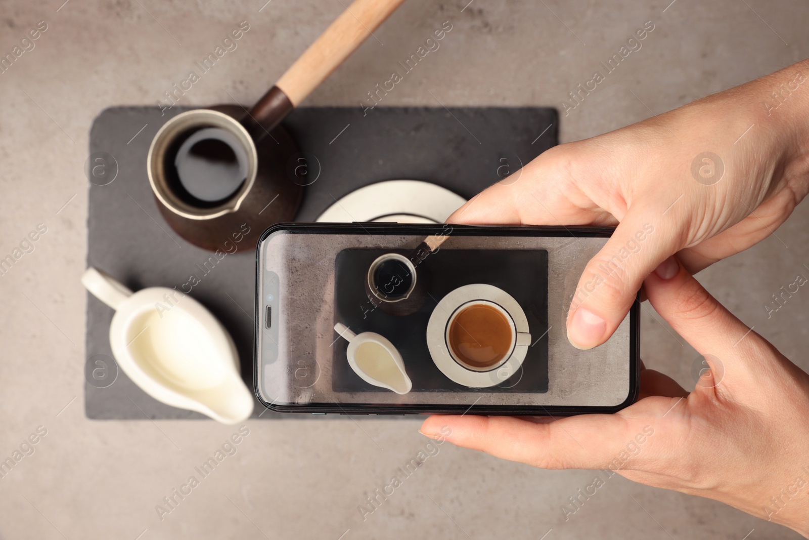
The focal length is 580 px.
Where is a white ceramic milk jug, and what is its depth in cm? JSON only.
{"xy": [174, 348], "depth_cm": 29.7}
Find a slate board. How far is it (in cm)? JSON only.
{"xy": [343, 171], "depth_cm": 31.0}
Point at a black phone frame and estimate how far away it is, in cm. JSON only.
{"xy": [441, 406], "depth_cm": 24.4}
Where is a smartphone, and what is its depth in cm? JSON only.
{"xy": [432, 320], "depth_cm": 24.6}
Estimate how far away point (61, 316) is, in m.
0.34
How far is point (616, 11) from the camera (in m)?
0.34
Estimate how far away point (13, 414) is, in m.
0.34
